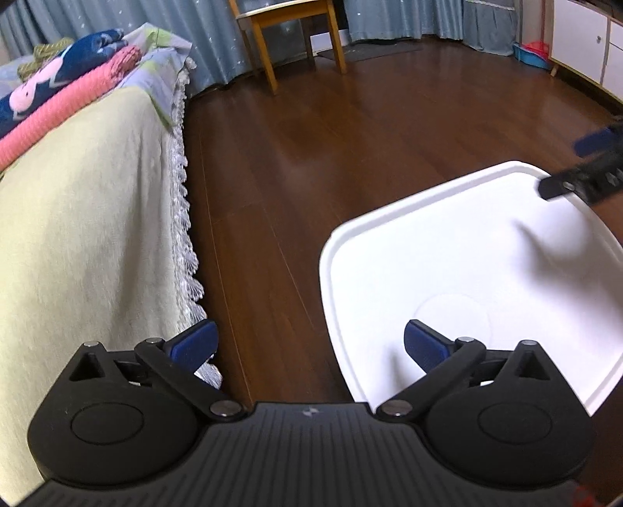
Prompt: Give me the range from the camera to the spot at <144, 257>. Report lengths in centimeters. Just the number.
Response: 31.9

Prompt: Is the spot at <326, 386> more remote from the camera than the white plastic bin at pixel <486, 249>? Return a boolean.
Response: true

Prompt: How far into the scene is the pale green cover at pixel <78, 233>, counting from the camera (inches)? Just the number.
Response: 7.5

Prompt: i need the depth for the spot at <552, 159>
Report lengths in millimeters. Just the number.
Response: 637

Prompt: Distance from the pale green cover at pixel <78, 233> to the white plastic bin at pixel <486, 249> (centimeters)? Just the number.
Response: 34.7

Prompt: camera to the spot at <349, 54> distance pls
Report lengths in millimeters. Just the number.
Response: 1432

